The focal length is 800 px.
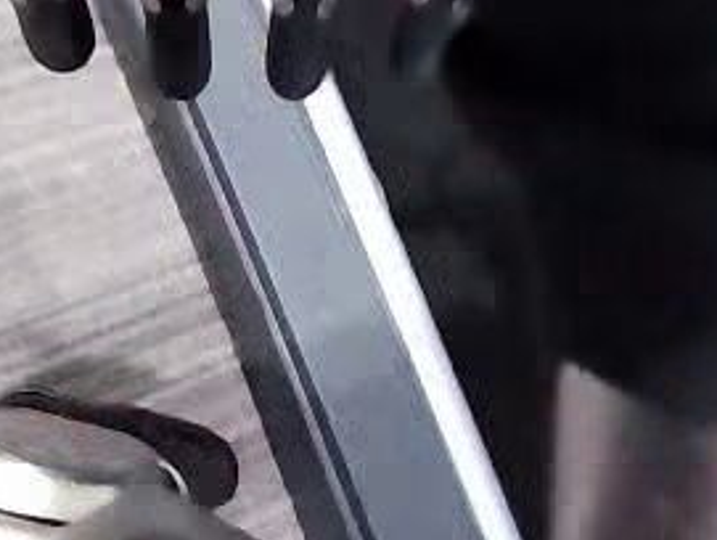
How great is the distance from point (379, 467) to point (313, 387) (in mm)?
65

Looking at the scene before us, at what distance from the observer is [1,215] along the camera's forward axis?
1.912ft

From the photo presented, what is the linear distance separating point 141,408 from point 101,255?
0.12 meters

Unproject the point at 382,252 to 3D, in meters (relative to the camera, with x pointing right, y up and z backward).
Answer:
(0.015, 0.011, -0.536)

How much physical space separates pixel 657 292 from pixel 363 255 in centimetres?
45.5

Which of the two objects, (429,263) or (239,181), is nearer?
(239,181)

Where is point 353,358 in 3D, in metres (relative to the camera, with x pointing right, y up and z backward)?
(-0.004, -0.057, -0.518)

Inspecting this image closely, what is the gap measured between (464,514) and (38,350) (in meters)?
0.33

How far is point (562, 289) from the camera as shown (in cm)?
8.4

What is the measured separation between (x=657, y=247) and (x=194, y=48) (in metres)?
0.13

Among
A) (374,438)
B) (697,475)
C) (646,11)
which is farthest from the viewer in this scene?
(374,438)

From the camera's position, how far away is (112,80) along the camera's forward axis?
0.64m

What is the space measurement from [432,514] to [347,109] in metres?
0.27

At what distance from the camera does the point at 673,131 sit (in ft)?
0.22

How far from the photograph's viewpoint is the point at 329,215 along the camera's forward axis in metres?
0.53

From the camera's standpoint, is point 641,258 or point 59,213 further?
point 59,213

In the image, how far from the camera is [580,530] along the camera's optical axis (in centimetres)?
10.0

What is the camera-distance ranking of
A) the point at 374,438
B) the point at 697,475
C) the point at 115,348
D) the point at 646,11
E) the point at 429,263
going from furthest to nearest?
the point at 115,348 → the point at 429,263 → the point at 374,438 → the point at 697,475 → the point at 646,11

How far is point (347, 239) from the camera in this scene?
0.53 meters

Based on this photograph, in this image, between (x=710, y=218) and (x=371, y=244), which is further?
(x=371, y=244)

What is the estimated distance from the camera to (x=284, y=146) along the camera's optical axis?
52.6 cm

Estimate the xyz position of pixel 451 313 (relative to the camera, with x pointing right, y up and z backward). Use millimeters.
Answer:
(61, -30, -551)

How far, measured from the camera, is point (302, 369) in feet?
1.67
